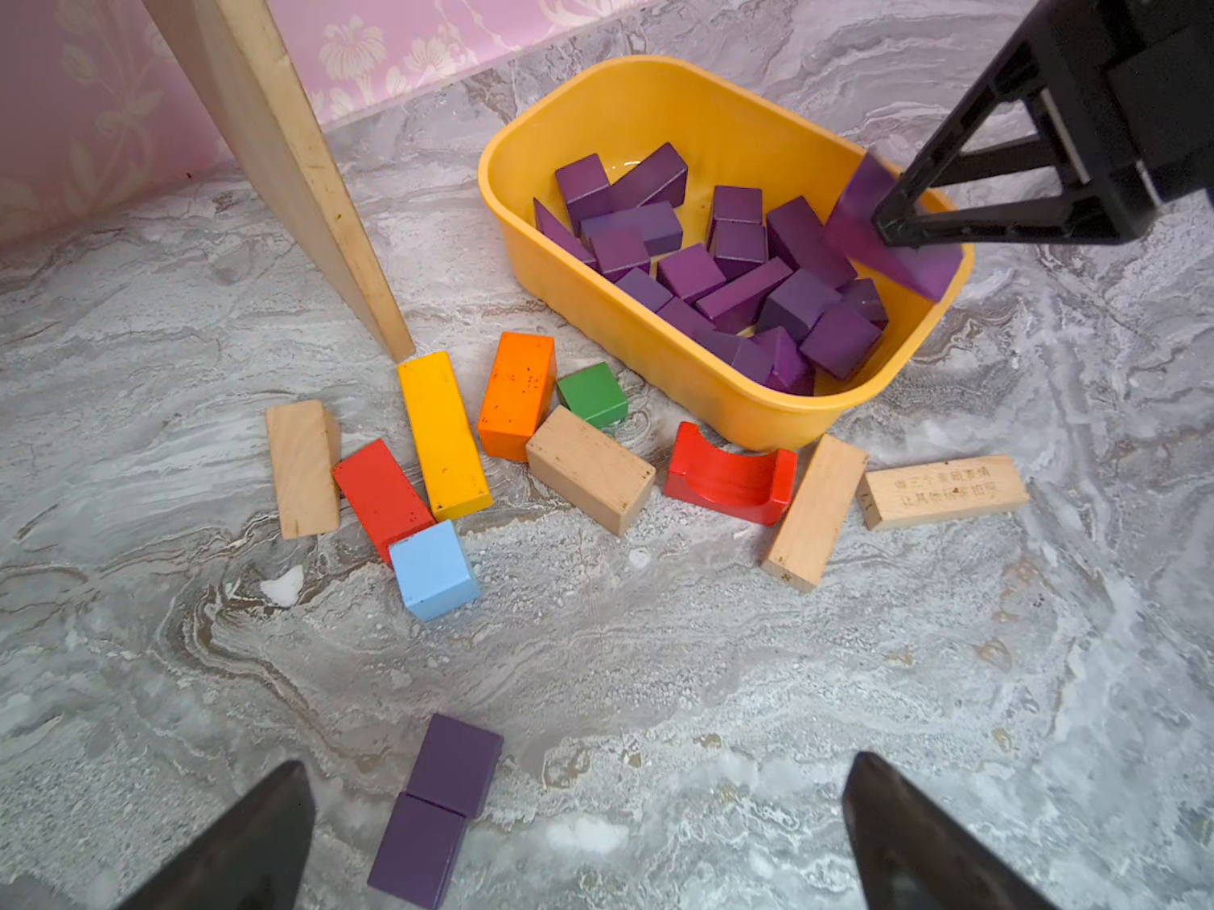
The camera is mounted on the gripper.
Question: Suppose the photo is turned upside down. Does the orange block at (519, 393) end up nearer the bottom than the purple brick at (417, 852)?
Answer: yes

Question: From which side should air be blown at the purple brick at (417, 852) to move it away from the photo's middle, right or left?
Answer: right

